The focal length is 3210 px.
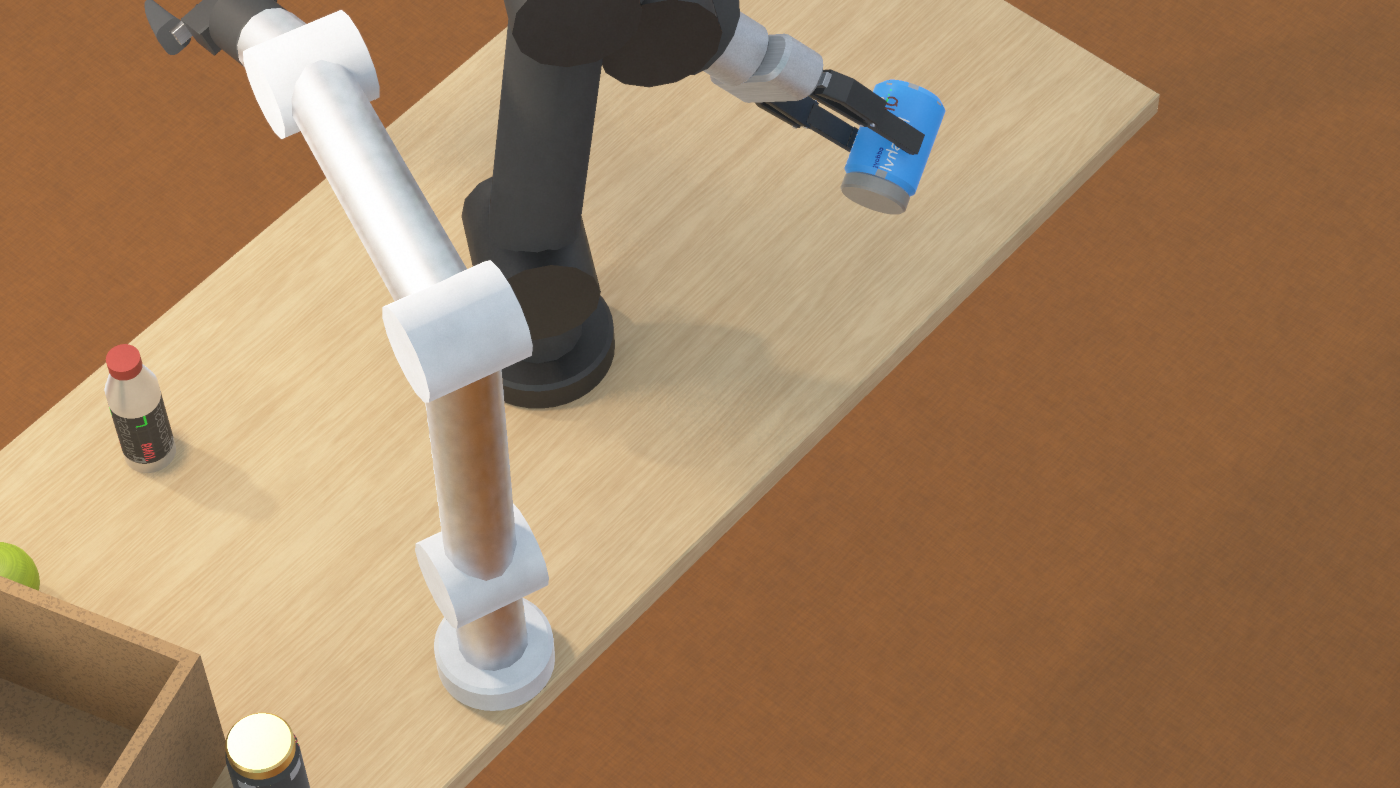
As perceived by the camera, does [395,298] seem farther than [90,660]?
No

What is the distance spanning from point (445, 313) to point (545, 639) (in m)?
0.51

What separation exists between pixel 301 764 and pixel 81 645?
211mm

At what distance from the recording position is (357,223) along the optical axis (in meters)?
2.44

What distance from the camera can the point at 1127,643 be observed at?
3827 millimetres

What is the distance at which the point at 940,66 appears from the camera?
3.15 metres

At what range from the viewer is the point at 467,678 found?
8.934ft

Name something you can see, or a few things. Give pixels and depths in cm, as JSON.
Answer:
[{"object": "jar", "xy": [264, 754], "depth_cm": 257.3}]

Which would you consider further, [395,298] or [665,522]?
[665,522]

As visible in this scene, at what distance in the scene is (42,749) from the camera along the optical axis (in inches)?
107.48

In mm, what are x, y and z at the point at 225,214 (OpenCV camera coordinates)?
(-627, -237, 4242)

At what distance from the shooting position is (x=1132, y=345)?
4082 mm

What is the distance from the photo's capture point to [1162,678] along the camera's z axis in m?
3.80

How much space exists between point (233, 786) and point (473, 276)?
0.54 metres

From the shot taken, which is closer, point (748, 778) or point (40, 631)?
point (40, 631)

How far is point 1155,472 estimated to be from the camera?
3.97 m

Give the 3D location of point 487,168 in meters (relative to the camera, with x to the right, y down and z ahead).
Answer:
(-0.205, -0.217, 3.093)

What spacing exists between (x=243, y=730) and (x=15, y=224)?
5.934ft
